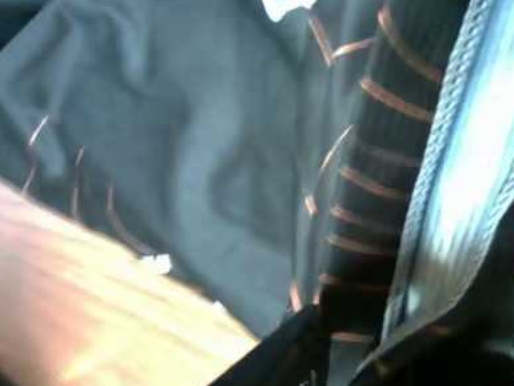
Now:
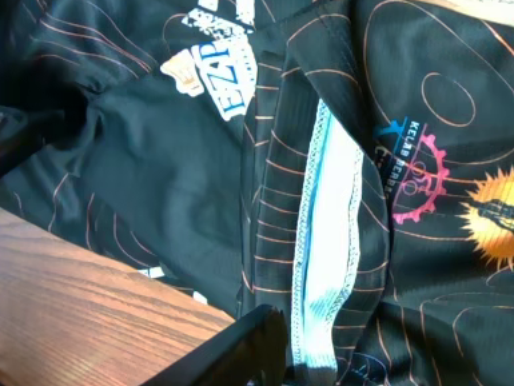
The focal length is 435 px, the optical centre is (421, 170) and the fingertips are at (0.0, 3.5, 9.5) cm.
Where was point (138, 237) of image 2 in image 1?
[135, 212]
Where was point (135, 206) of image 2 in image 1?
[130, 166]
